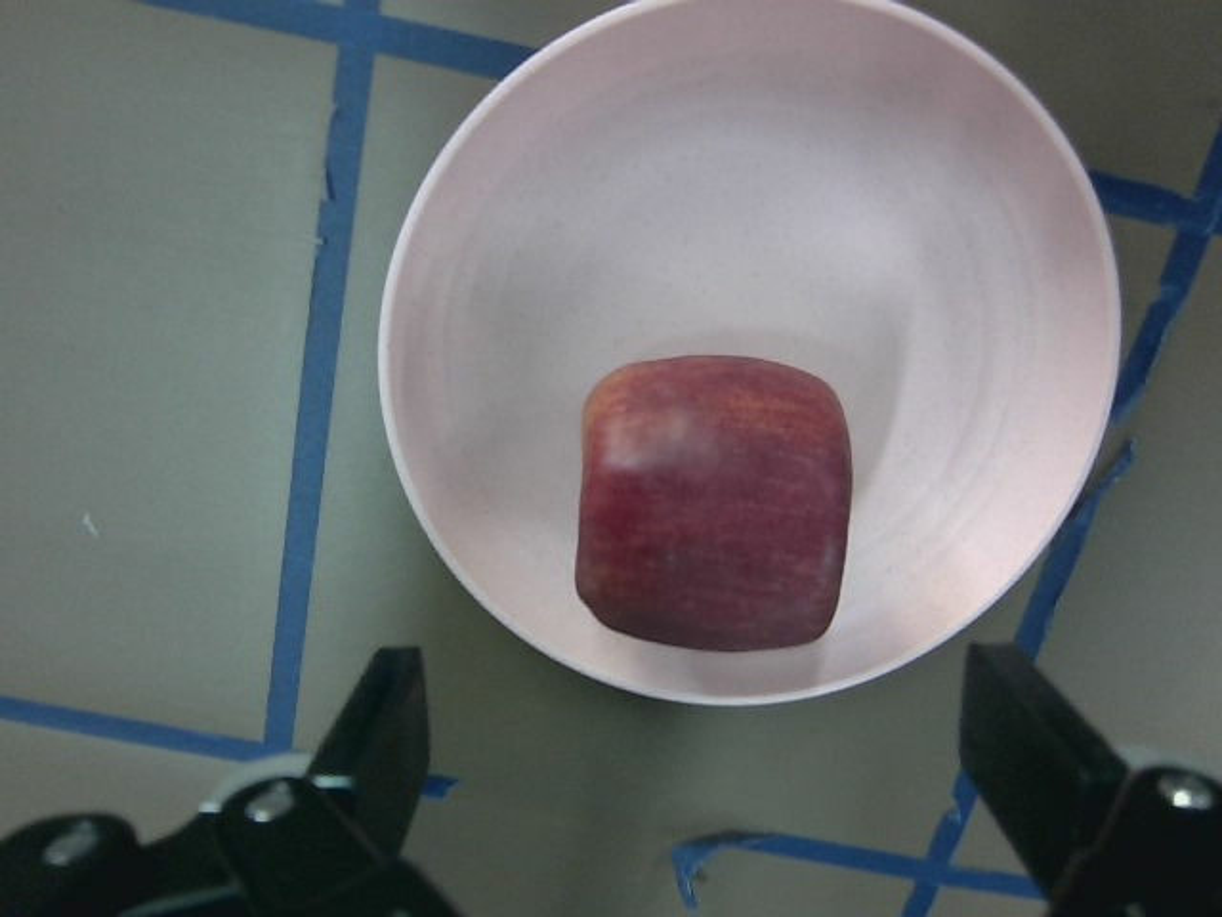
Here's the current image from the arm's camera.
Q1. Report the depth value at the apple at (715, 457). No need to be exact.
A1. It's 20 cm away.

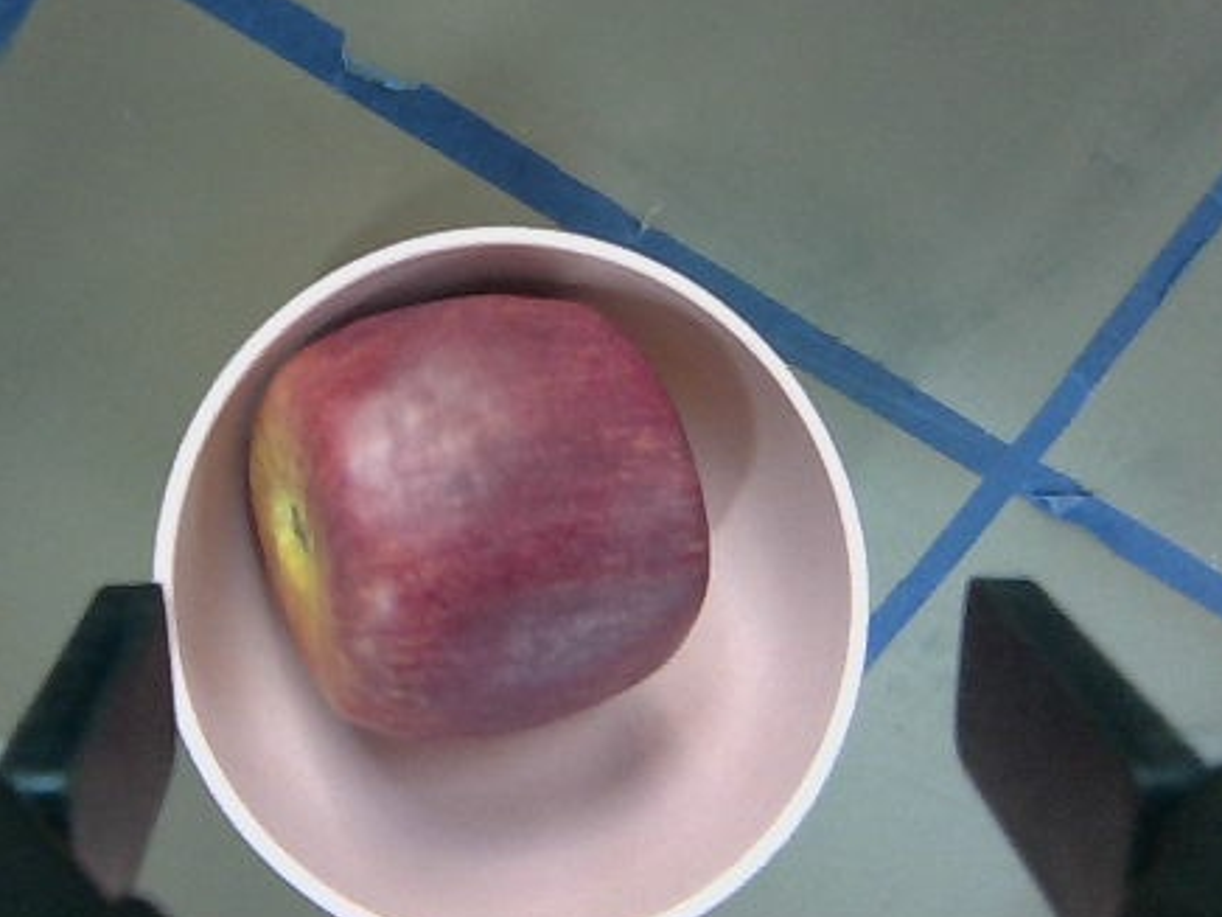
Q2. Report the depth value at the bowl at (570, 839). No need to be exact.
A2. It's 24 cm away.

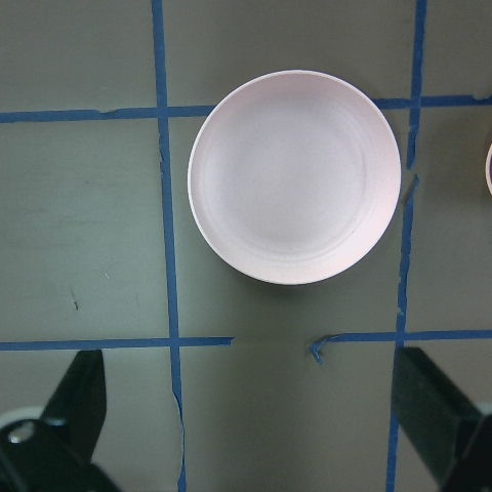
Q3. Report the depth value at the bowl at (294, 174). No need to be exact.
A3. It's 46 cm away.

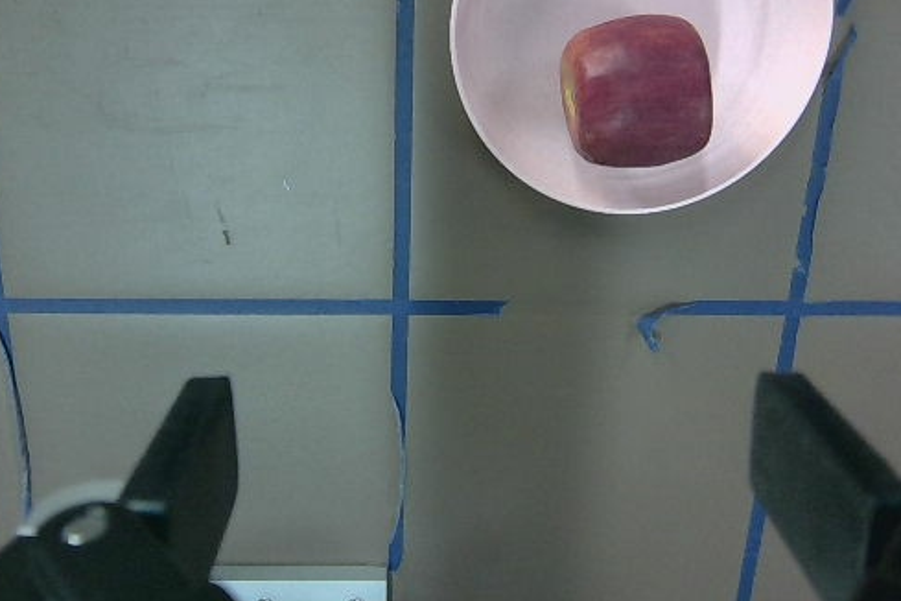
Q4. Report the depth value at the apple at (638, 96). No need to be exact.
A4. It's 40 cm away.

